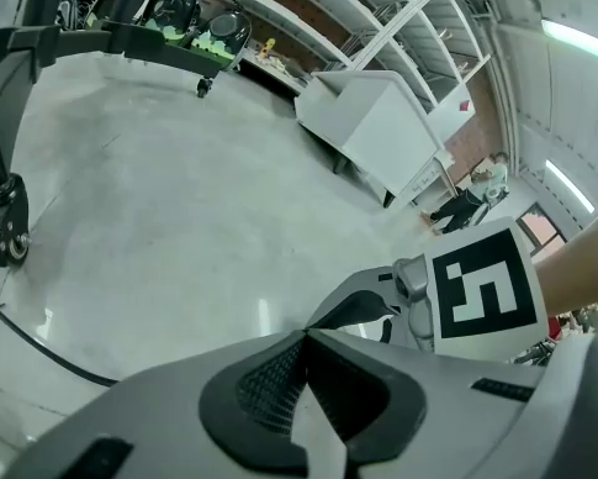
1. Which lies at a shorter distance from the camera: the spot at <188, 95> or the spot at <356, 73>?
the spot at <188, 95>
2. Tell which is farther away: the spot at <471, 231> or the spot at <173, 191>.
the spot at <173, 191>
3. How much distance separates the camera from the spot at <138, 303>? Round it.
12 cm
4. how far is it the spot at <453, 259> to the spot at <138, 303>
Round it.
23 cm
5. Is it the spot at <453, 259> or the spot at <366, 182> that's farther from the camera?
the spot at <366, 182>
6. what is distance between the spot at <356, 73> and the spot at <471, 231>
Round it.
96 cm
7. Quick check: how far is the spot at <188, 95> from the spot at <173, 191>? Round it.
43 cm
